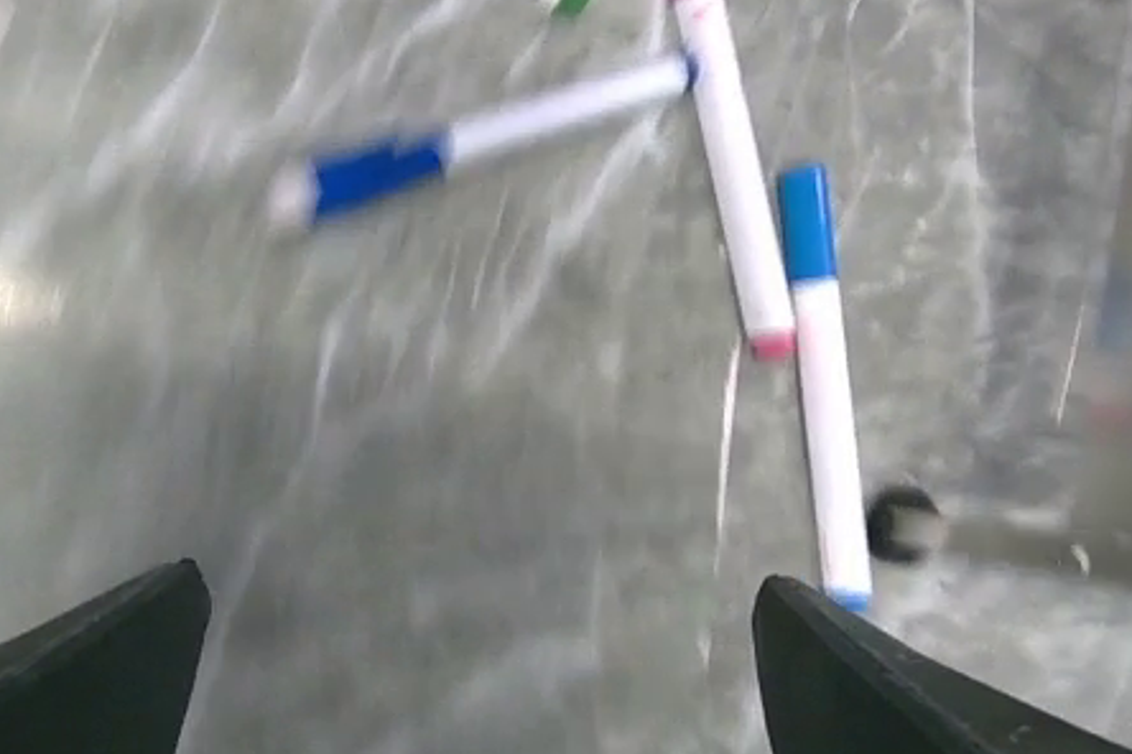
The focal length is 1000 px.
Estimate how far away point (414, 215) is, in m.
0.224
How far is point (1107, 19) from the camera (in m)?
0.314
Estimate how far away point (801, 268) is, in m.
0.259
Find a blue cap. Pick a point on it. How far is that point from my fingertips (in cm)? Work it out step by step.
Where the fingertips would meet: at (477, 594), depth ≈ 14.9 cm
Blue cap: at (806, 199), depth ≈ 25.7 cm
Ahead = object depth − fingertip depth = 25.7 − 14.9 = 10.8 cm
Right of the fingertips ≈ 8.1 cm
Down from the fingertips ≈ -8.9 cm
Distance = √(ahead² + right² + down²) = √(10.8² + 8.1² + (-8.9)²) = 16.2 cm
